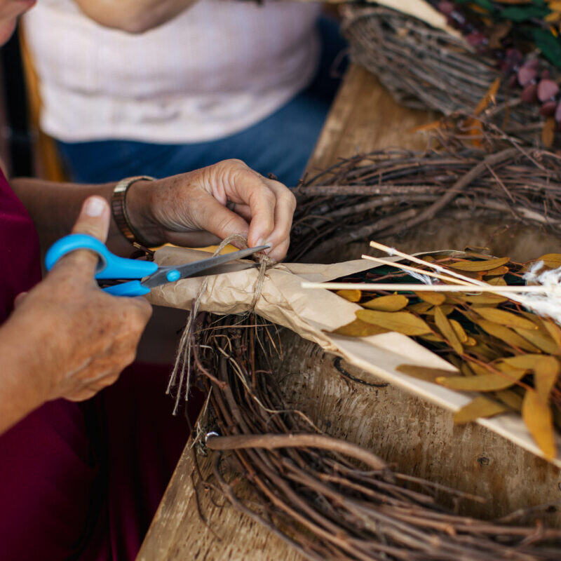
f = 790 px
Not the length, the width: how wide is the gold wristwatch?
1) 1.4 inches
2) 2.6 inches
2
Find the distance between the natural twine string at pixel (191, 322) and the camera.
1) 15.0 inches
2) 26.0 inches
2
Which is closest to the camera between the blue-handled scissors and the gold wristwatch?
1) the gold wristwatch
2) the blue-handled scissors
2
